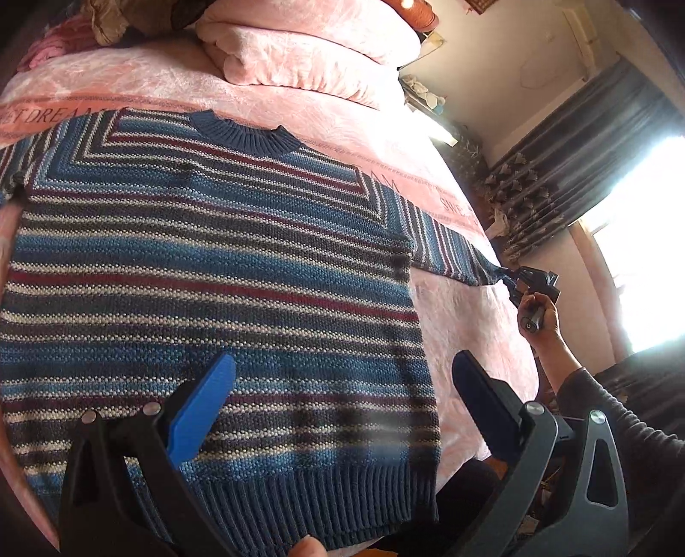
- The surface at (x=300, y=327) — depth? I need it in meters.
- Depth: 0.270 m.
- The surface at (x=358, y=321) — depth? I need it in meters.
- Depth: 0.315 m.
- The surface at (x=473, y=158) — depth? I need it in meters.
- Depth: 2.097 m.
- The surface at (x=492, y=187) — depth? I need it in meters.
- Depth: 2.295 m.
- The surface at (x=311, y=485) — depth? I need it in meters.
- Depth: 0.191 m.
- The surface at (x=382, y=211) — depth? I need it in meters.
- Depth: 0.444 m.
